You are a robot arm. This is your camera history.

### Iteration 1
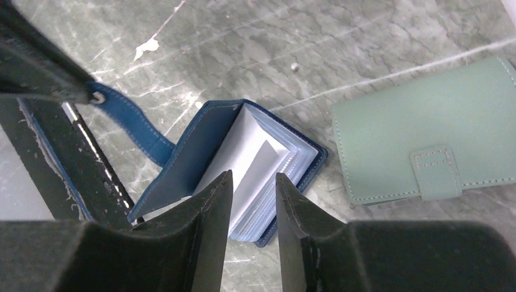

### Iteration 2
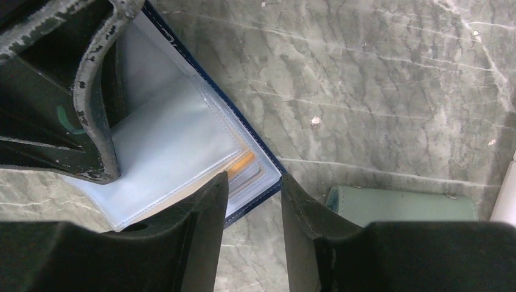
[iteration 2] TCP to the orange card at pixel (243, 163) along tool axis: 1.1 centimeters.
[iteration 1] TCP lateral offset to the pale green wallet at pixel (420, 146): 10.2 centimeters right.
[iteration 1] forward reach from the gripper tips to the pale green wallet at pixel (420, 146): 2.2 centimeters.
